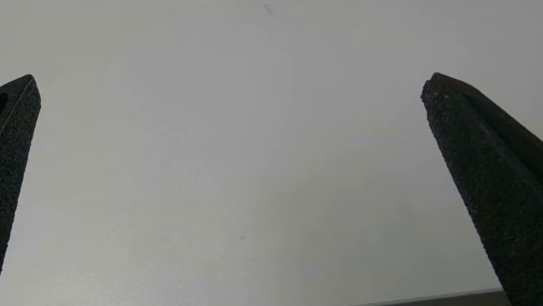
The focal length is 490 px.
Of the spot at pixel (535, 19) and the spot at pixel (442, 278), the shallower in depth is the spot at pixel (442, 278).
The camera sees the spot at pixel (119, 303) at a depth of 224 millimeters.
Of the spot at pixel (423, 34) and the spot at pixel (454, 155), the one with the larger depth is the spot at pixel (423, 34).
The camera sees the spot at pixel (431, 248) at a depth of 241 millimeters.
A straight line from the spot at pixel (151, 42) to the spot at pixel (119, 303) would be 190 millimeters long.
